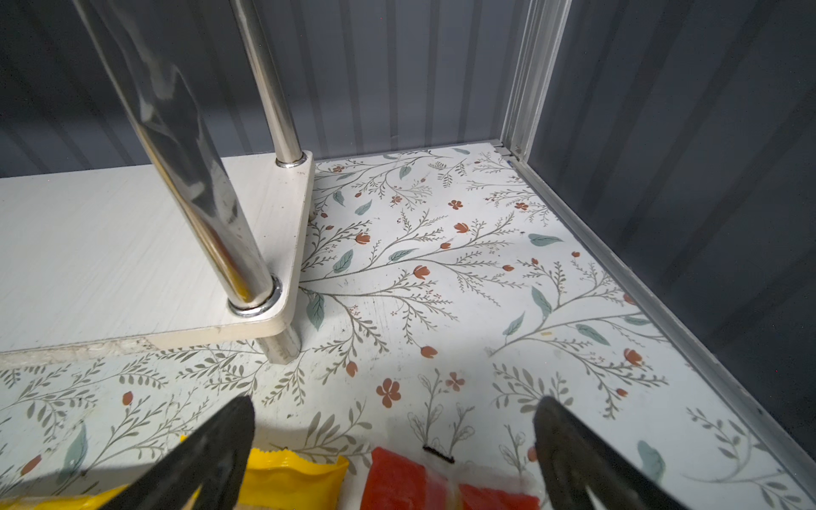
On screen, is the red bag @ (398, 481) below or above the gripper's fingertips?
below
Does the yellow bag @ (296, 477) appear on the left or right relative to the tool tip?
left
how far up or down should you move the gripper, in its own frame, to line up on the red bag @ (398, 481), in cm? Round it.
7 down
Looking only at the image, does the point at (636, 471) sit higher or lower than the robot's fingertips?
lower
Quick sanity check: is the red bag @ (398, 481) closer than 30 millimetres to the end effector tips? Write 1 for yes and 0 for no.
0
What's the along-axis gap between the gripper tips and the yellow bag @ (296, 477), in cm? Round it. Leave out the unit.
2
